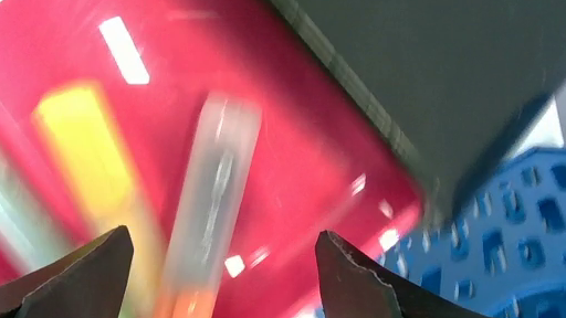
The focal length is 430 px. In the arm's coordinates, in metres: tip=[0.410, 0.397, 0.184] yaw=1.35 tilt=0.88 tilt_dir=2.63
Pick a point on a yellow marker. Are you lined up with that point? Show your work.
Yellow marker: pixel (75, 124)
Where the gripper would land, going straight down: (208, 230)
Gap right in the image ≈ -0.048 m
Gap up in the image ≈ 0.039 m
Image right, in the arm's axes = (cos(yaw), sin(yaw)) = (cos(1.35), sin(1.35)) = (0.219, 0.976)
Image up, in the arm's axes = (-sin(yaw), cos(yaw)) = (-0.976, 0.219)
Move = gap right × image right + gap up × image up = -0.048 × (0.219, 0.976) + 0.039 × (-0.976, 0.219) = (-0.049, -0.038) m
New position = tip + move = (0.410, 0.397) + (-0.049, -0.038) = (0.361, 0.359) m
Distance to move = √((-0.049)² + (-0.038)²) = 0.062 m
Lined up (within 0.02 m)? 0.062 ≥ 0.02, so no
